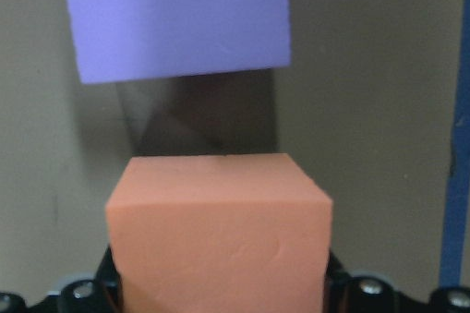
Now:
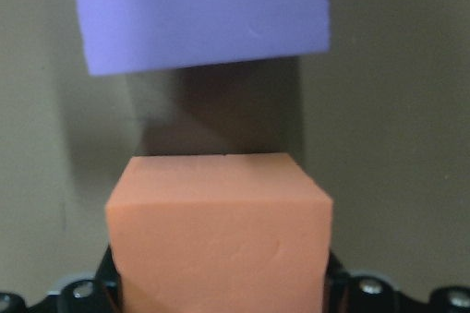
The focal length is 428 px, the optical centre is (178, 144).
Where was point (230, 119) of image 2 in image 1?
[210, 121]
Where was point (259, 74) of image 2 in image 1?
[237, 81]
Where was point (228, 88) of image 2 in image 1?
[209, 93]
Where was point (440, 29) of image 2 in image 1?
[399, 43]
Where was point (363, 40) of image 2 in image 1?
[330, 52]
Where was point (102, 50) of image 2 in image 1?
[95, 60]
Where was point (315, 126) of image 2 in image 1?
[287, 129]
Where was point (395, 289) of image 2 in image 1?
on the gripper
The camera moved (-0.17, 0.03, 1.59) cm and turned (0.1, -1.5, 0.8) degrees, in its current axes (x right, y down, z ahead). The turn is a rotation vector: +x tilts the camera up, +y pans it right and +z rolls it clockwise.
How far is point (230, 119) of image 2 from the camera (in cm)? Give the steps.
Match in image 1: (210, 121)
Lens distortion: small
Without the rotation = (210, 121) rotated by (-0.1, 1.5, -0.8) degrees = (221, 121)
Shift in x = 221 - 230 = -9 px, too small to triangulate
Depth by eye ≈ 16.5 cm
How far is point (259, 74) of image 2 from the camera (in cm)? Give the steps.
Match in image 1: (237, 81)
Lens distortion: small
Without the rotation = (237, 81) rotated by (-0.1, 1.5, -0.8) degrees = (248, 81)
Shift in x = 248 - 259 = -11 px
Pixels from centre = 248 - 178 = 70 px
Depth = (focal length × move right - pixels from centre × move ahead) / shift = (428 × (-0.17) - 70 × 1.59) / (-11) = (-72.76 - 111.3) / (-11) = -184.06 / (-11) = 16.7 cm
